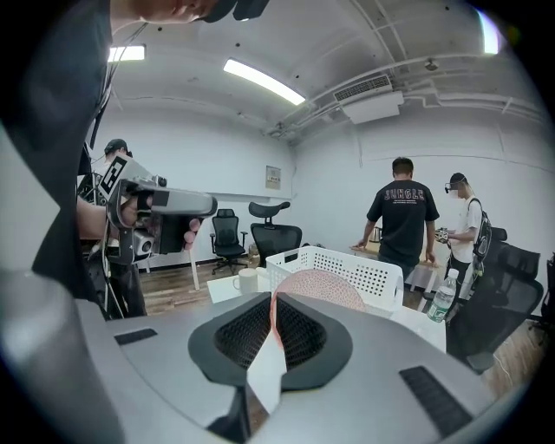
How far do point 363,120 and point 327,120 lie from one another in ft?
2.816

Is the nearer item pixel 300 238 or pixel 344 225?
pixel 300 238

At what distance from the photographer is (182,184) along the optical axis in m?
2.072

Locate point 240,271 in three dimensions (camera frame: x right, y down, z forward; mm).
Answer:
(-151, 194, 562)

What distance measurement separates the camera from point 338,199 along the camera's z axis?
259.6cm

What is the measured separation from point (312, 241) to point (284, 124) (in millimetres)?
2919

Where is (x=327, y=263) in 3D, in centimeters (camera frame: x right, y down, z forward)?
(21.1, 13.8, 49.4)

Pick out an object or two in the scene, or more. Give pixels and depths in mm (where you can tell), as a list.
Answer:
- cup (248, 281): 520 mm
- basket (347, 269): 433 mm
- water bottle (445, 295)

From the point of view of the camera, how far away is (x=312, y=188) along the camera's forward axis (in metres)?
3.104

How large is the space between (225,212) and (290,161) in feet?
7.553

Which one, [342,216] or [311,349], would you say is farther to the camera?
[342,216]

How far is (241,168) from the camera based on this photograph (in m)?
2.701

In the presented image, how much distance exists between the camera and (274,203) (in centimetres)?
338.1

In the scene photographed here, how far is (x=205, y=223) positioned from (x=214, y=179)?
892 mm

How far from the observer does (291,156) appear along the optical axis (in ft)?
11.384

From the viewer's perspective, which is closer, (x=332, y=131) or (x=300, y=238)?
(x=300, y=238)

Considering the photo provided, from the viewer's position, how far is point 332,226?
2.752 meters

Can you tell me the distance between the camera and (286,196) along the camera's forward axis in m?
3.526
